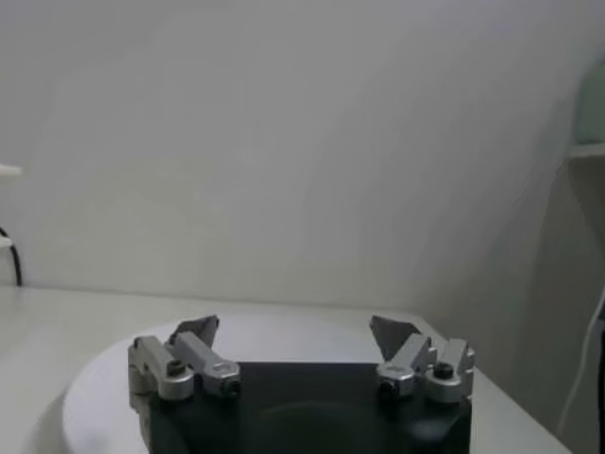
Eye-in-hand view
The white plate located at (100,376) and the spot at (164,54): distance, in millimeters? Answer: The actual distance between the white plate located at (100,376) and the spot at (164,54) is close to 457 mm.
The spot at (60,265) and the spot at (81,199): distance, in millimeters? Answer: The actual distance between the spot at (60,265) and the spot at (81,199) is close to 112 mm.
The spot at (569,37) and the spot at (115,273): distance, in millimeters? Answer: The actual distance between the spot at (569,37) and the spot at (115,273) is close to 777 mm.
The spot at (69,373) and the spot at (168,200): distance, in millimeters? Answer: The actual distance between the spot at (69,373) and the spot at (168,200) is close to 299 mm.
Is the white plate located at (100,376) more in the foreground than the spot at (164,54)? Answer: yes
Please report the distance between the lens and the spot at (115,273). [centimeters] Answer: Seen from the camera, the spot at (115,273) lies at a depth of 61.6 cm.
